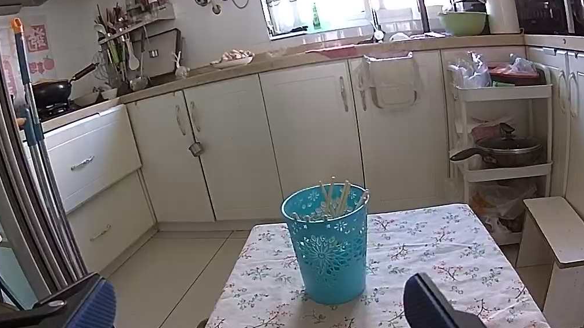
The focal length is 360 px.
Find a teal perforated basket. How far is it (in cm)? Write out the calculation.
Location: (329, 248)
Endpoints: (293, 246), (366, 244)
Span in the image = √((366 - 293)² + (246 - 244)²) = 73 px
Actual span ≈ 10.6 cm
Depth = focal length · actual span / span in the image = 360 · 10.6 / 73 = 52.3 cm
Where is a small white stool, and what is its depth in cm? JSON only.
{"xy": [556, 233], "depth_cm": 72.0}
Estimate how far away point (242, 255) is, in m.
0.706
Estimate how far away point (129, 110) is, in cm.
165.6
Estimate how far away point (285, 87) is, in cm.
139.9
